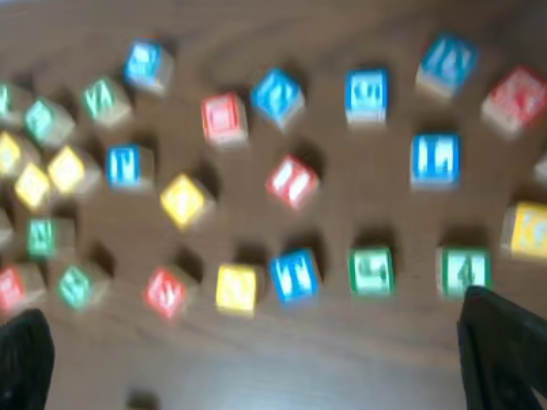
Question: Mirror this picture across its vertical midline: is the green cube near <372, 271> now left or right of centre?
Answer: left

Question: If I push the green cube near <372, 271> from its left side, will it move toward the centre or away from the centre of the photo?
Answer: away from the centre

